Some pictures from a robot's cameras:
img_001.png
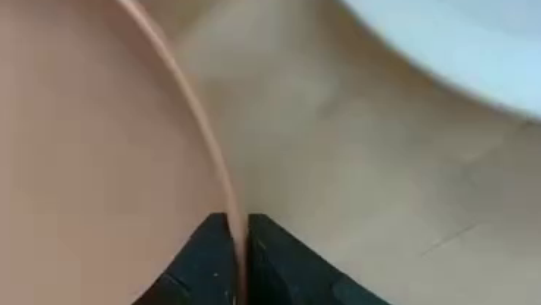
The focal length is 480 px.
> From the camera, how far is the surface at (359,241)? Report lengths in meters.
0.167 m
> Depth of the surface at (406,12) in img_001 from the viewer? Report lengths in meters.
0.138 m
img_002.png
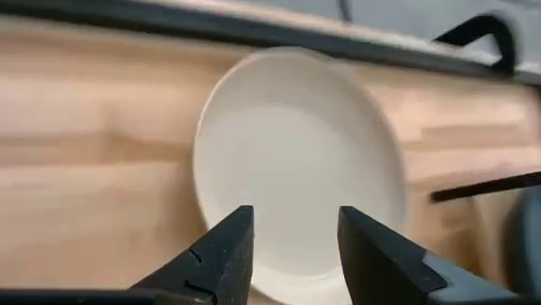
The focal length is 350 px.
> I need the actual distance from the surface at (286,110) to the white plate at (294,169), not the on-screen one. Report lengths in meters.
0.053 m
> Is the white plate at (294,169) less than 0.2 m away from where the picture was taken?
no
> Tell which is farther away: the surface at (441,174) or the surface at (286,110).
the surface at (441,174)
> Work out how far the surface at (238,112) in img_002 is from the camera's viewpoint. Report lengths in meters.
0.282 m
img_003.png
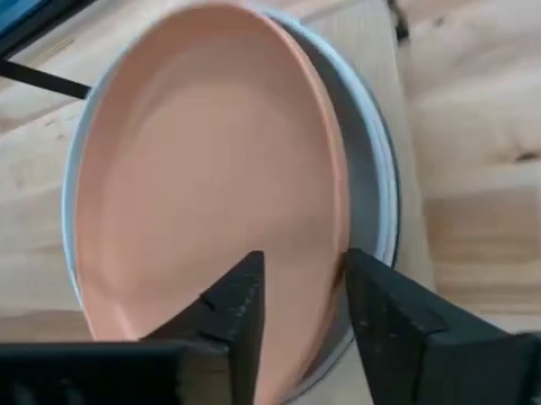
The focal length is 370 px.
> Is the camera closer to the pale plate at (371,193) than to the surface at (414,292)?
no
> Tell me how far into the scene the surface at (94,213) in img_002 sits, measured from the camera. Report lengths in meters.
0.211 m
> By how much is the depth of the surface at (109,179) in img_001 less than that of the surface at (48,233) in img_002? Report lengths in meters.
0.069 m
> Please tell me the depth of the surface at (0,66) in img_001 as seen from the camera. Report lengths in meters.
0.132 m
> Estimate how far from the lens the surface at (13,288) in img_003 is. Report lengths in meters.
0.447 m
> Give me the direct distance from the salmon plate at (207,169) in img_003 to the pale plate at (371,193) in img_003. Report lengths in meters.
0.088 m
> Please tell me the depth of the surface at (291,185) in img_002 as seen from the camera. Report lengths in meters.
0.290 m
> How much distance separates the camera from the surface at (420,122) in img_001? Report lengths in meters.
0.162 m
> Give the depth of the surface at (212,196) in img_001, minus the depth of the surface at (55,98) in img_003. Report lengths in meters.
-0.289 m
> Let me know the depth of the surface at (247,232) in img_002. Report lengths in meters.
0.084 m
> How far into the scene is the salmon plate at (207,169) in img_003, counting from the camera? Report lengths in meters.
0.182 m
